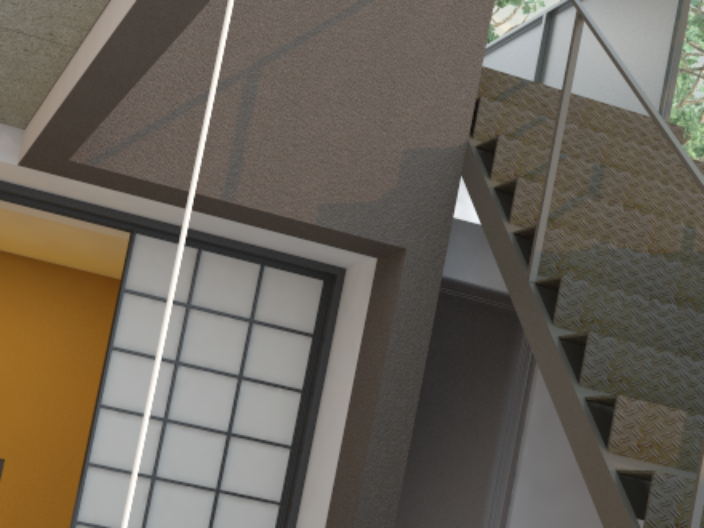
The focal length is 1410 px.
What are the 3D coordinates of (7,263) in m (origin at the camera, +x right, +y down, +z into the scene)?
(-2.14, -0.01, 8.66)

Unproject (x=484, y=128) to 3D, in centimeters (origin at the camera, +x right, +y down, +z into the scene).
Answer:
(54, -55, 604)

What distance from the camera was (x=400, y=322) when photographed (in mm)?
5789

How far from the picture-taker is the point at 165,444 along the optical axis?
6161 millimetres

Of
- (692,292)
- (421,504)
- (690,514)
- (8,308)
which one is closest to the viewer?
(690,514)

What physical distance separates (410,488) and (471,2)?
2.06 metres

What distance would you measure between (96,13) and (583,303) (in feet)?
6.39

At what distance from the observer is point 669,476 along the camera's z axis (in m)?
4.17

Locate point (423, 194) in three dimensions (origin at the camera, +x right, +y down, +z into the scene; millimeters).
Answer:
(283, -277, 5889)

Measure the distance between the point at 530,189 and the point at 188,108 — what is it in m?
1.35

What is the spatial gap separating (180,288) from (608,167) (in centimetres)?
188

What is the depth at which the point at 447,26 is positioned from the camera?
6017 mm

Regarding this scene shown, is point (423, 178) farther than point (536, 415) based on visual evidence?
No

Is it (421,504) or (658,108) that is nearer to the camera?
(421,504)

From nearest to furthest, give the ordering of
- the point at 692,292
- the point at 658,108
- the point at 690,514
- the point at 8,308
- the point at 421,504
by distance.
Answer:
the point at 690,514 < the point at 692,292 < the point at 421,504 < the point at 658,108 < the point at 8,308

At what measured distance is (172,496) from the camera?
614 cm

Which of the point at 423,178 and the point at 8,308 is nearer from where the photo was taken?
the point at 423,178

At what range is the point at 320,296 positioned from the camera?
6.50 m

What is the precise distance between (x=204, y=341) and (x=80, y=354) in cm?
270

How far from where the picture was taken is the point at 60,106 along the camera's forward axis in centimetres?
466

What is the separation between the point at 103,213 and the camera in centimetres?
608

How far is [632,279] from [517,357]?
1.17 m

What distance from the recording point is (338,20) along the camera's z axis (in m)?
5.85
